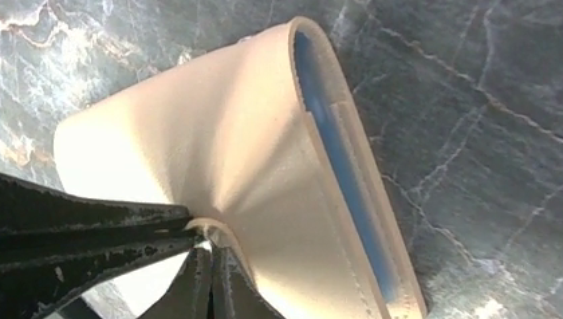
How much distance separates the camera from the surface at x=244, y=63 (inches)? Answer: 5.2 in
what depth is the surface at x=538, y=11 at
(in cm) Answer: 10.1 cm
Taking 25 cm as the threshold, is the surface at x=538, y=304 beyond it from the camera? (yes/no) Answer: no
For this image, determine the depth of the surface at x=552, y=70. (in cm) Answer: 10.3 cm
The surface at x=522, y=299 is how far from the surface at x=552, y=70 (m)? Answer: 0.049 m
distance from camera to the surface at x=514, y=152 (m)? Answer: 0.113 m
